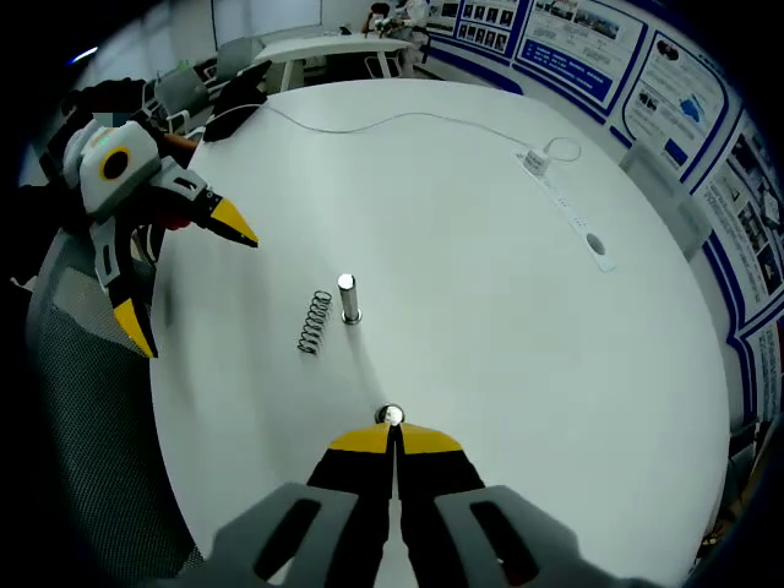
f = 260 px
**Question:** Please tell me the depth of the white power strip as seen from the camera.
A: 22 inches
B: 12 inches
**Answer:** B

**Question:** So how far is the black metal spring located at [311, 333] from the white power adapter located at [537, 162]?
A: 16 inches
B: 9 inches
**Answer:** A

